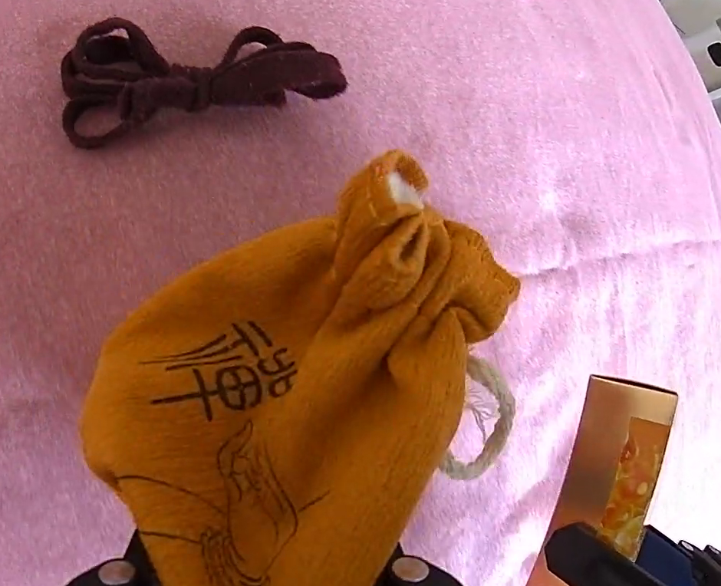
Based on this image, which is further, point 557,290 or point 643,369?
point 643,369

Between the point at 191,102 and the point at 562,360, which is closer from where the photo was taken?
the point at 191,102

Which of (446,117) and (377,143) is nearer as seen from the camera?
(377,143)

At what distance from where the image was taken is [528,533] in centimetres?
21.4

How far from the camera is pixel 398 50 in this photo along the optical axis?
221mm

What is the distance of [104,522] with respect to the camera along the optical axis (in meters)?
0.13

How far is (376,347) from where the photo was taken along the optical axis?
0.09 m

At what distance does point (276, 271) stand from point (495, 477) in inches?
6.53

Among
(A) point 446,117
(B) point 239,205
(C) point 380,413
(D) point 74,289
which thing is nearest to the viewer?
(C) point 380,413

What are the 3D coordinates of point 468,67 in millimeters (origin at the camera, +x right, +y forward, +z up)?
(65, 241, 128)

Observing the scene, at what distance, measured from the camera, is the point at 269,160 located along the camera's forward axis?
18.0 centimetres

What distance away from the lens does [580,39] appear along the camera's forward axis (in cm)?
31.0

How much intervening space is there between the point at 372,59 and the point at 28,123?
0.513 ft

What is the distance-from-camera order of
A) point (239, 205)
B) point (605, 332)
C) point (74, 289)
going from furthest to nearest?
point (605, 332) > point (239, 205) > point (74, 289)

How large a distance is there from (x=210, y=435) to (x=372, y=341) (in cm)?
3.5

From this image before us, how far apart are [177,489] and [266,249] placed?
52 millimetres

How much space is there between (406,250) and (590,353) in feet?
0.67

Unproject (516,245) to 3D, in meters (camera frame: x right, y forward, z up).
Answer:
(0.080, 0.230, 0.025)

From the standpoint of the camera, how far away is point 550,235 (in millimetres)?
244

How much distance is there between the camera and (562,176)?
25.9 centimetres

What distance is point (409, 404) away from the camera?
82 millimetres

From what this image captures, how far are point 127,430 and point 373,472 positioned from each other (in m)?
0.05

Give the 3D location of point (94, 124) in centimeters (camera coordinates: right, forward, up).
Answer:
(-9.5, 14.9, 6.8)
